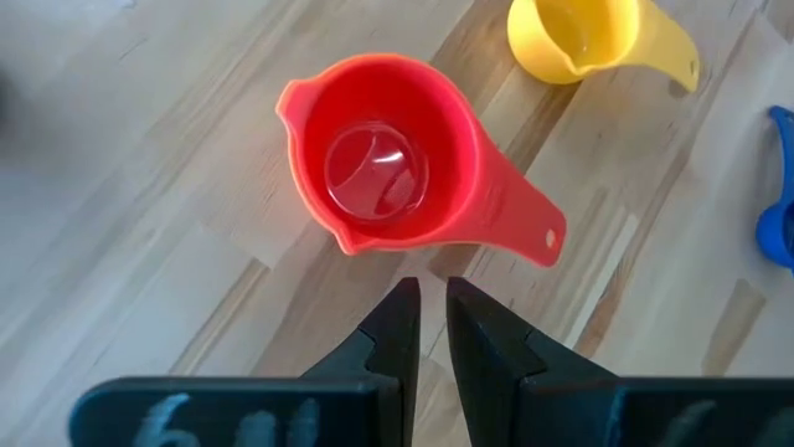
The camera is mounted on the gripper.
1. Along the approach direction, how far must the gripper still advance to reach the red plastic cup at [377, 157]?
12 cm from the fingertips.
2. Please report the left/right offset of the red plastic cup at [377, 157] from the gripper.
About 2 cm to the left, I think.
